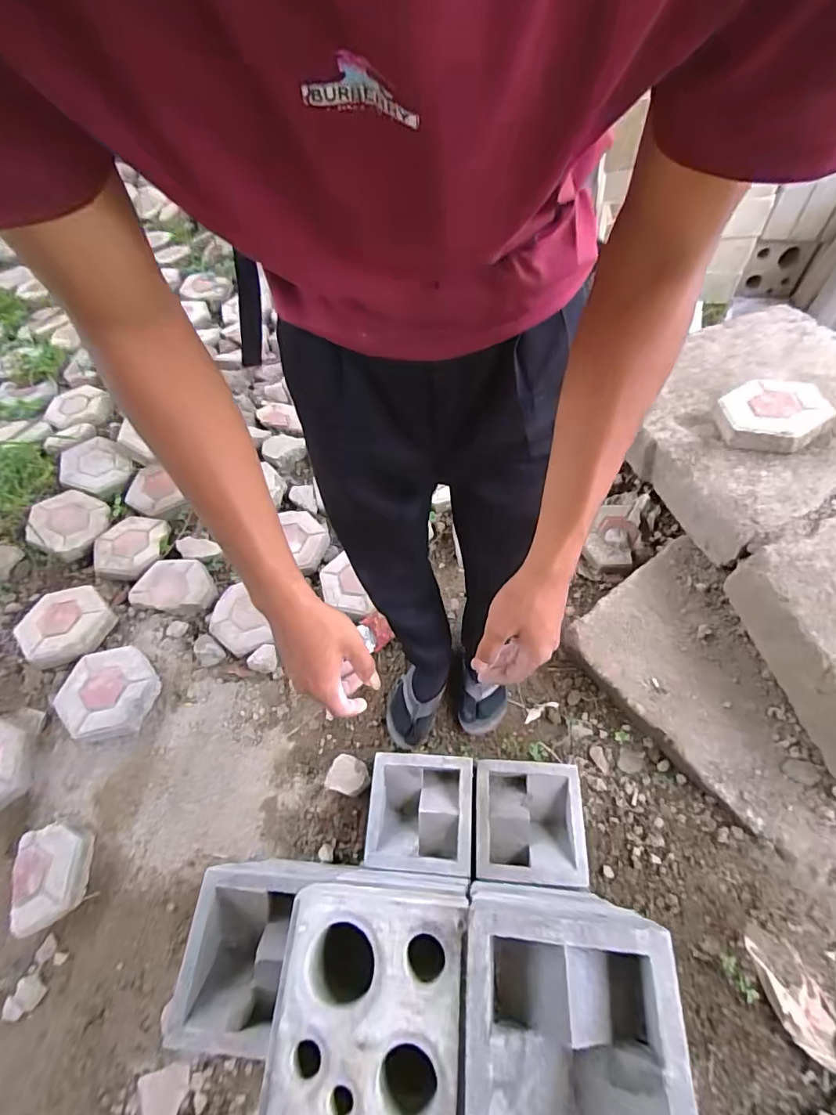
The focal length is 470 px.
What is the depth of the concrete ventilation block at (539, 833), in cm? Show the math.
Endpoints: (532, 762), (532, 885)
True span ≈ 24.4 cm
Span in the image = 885 − 762 = 123 px
Distance = focal length × true span / span in the image = 470 × 24.4 / 123 = 93.2 cm
